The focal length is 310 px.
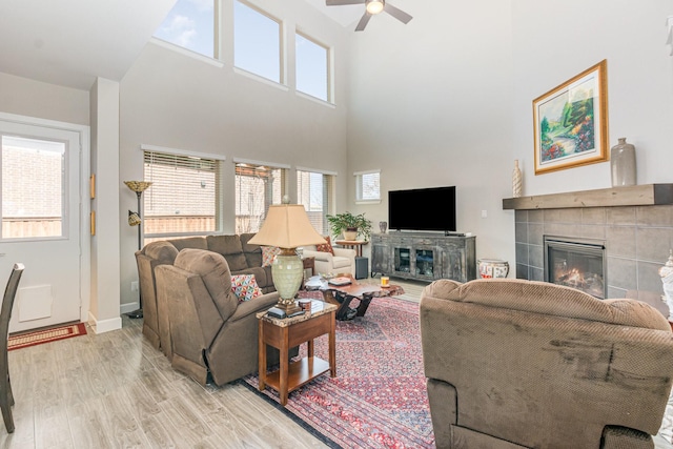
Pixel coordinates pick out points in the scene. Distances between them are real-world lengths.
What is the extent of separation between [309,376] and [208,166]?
3.84 m

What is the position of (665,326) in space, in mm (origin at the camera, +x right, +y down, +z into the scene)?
(1127, 350, 1053)

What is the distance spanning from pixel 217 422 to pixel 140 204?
129 inches

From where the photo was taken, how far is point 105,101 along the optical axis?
131 inches

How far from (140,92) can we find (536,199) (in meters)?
5.37

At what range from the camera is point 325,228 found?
6.80m

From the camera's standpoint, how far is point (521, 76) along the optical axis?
4363 millimetres

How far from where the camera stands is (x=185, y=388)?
2.23m

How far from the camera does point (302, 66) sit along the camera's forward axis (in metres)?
6.41

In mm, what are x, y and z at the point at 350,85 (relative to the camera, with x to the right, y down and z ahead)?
(330, -3231, 7148)

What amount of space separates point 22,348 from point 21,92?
2.60m

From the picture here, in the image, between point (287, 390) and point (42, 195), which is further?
point (42, 195)

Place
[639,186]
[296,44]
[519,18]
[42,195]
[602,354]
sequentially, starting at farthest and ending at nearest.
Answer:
1. [296,44]
2. [519,18]
3. [42,195]
4. [639,186]
5. [602,354]

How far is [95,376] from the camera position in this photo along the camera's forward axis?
240 cm

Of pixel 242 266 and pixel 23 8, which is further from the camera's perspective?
pixel 242 266

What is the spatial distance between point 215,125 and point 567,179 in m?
4.94

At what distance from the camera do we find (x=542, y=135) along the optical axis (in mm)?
3959

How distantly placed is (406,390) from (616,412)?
4.37 ft

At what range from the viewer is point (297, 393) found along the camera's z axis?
214cm

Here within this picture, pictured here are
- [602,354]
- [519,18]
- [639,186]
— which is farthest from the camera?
[519,18]

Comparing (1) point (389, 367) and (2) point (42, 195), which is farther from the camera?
(2) point (42, 195)

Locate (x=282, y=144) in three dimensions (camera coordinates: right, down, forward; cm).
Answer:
(-104, -154, 590)

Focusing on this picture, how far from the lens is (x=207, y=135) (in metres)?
4.84
